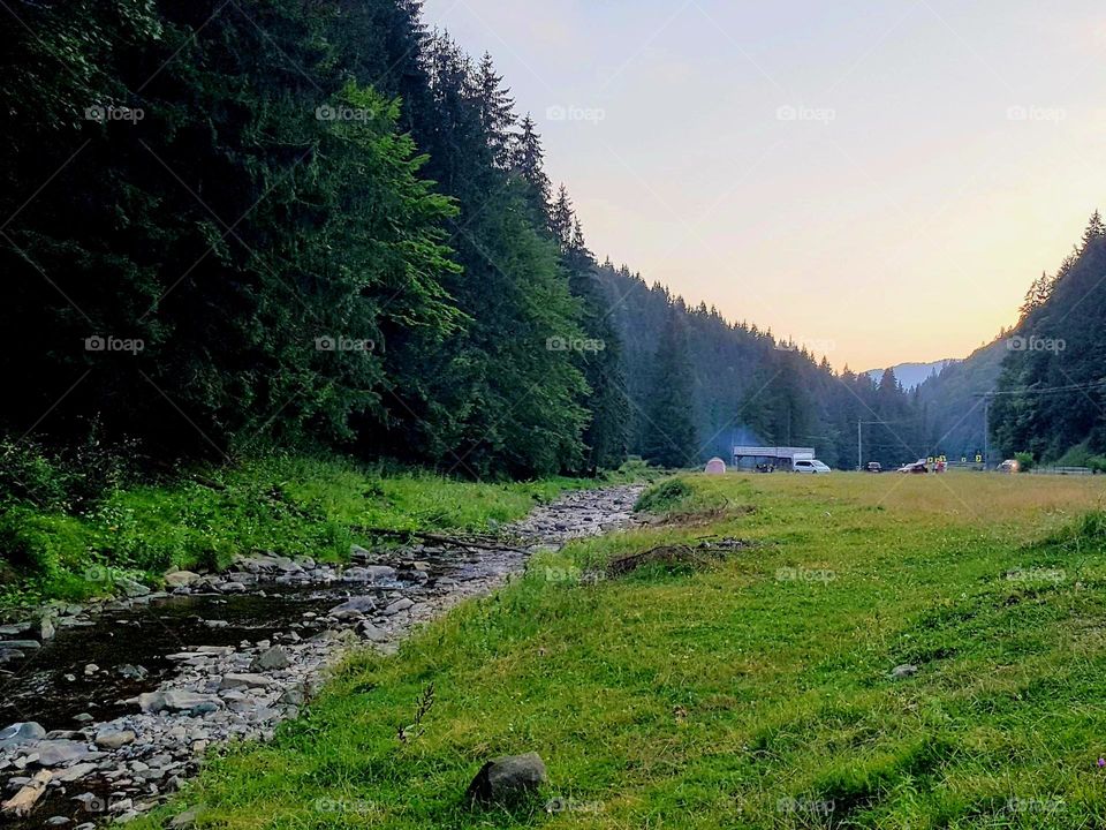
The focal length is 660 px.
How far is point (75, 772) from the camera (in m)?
6.000
